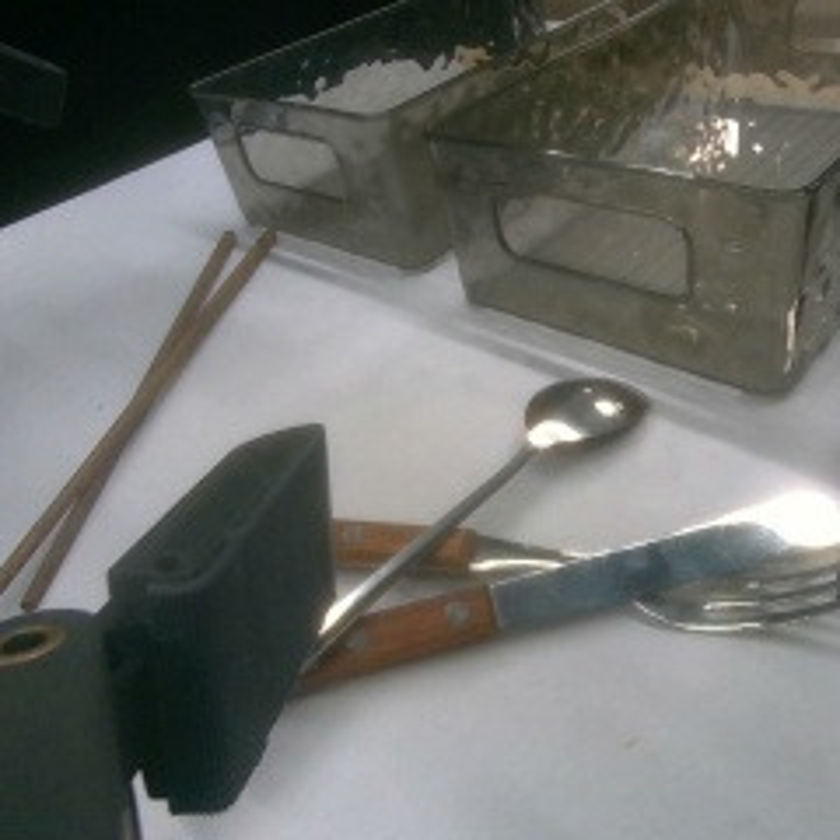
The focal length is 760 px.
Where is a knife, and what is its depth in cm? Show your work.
Pixel: (432, 624)
Endpoints: (562, 564), (577, 618)
Apparent size = √((577 - 562)² + (618 - 564)²) = 56 px
True size ≈ 1.5 cm
Depth = focal length · true size / apparent size = 760 · 1.5 / 56 = 20.4 cm
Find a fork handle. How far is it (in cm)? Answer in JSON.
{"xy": [365, 540], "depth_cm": 22.7}
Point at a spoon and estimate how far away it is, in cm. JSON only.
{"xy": [582, 411], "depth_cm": 27.0}
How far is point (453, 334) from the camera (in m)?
0.32
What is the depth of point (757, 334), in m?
0.25
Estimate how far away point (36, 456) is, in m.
0.30
